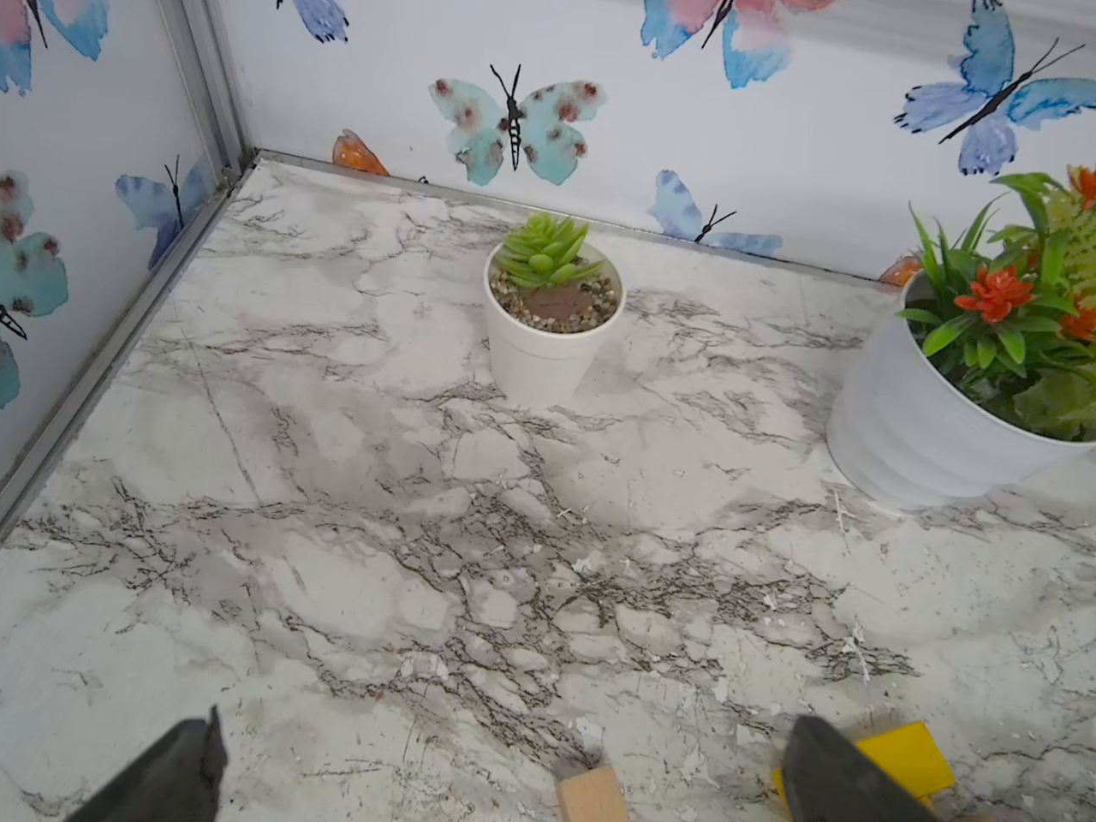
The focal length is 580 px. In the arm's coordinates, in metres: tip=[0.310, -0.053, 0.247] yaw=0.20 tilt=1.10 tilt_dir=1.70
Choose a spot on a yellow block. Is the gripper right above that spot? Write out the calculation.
Yellow block: at (907, 755)
Spot straight below the gripper: (431, 818)
Error right in the image ≈ 0.251 m
Error up in the image ≈ 0.025 m
Image right, in the arm's axes = (cos(yaw), sin(yaw)) = (cos(0.20), sin(0.20)) = (0.980, 0.199)
Image up, in the arm's axes = (-sin(yaw), cos(yaw)) = (-0.199, 0.980)
Move = error right × image right + error up × image up = 0.251 × (0.980, 0.199) + 0.025 × (-0.199, 0.980) = (0.241, 0.074) m
New position = tip + move = (0.310, -0.053) + (0.241, 0.074) = (0.551, 0.021) m
Distance to move = √(0.241² + 0.074²) = 0.252 m
Lined up (within 0.02 m)? 0.252 ≥ 0.02, so no
